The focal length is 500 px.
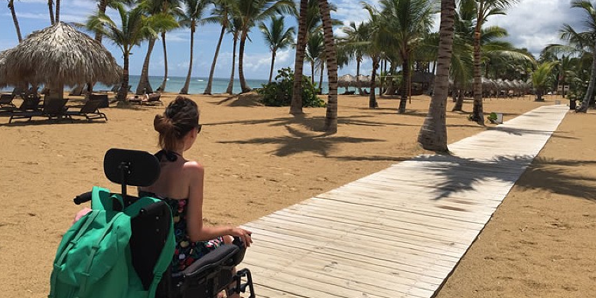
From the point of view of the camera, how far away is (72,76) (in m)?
18.0

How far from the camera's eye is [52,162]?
27.8 ft

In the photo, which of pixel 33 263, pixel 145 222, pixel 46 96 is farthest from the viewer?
pixel 46 96

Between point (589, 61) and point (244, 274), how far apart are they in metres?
38.7

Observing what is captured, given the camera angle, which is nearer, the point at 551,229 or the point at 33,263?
the point at 33,263

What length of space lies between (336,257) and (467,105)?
34727 mm

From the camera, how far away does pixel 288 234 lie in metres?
4.75

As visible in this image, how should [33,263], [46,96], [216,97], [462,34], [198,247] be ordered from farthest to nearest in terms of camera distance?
[216,97] > [462,34] > [46,96] > [33,263] > [198,247]

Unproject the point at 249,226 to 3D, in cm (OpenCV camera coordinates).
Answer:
(-48, 77, 499)

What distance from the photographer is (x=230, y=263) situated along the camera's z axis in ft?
8.10

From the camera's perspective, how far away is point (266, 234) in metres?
4.72

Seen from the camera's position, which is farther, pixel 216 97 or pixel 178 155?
pixel 216 97

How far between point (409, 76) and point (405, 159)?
1816cm

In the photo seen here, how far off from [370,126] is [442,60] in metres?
6.34

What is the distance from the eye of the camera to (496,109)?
1304 inches

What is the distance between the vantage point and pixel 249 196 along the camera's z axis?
651 centimetres

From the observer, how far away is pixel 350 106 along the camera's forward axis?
29954mm

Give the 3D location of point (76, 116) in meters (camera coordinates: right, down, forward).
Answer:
(-7.57, -1.10, 17.21)

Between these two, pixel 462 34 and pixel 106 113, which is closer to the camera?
pixel 106 113

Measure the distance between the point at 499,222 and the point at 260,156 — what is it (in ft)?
17.7

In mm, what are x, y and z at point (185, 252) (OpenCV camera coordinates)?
(-525, 483, 2346)

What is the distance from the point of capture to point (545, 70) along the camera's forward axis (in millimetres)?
51682

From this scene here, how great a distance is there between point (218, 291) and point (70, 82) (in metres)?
17.9
